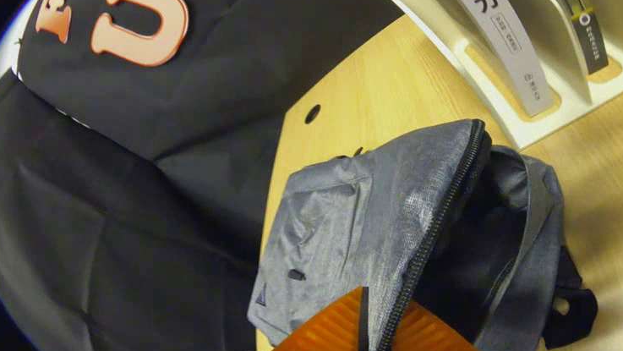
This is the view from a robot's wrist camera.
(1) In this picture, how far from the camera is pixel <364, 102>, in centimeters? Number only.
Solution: 42.4
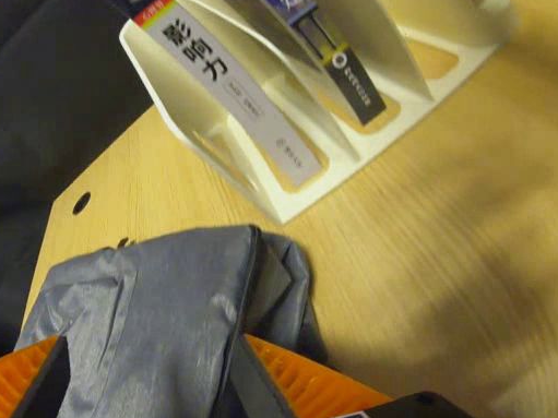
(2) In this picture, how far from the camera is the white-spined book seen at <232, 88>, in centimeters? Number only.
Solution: 24.6
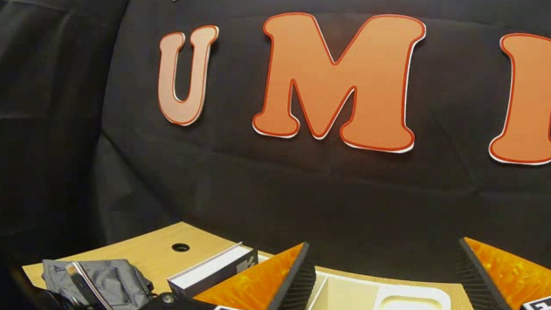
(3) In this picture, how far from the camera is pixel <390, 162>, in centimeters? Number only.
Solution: 50.3
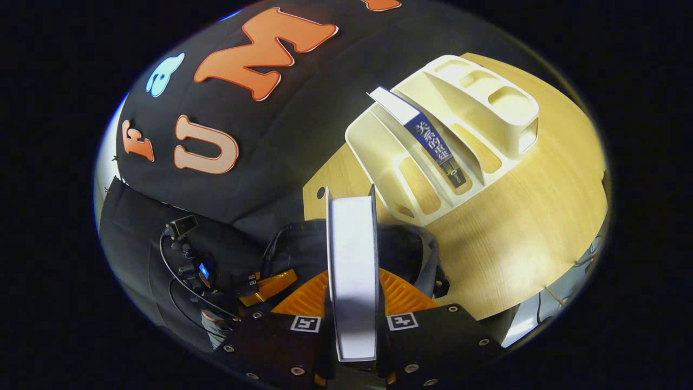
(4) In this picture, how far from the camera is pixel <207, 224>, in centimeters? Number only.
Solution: 71.0
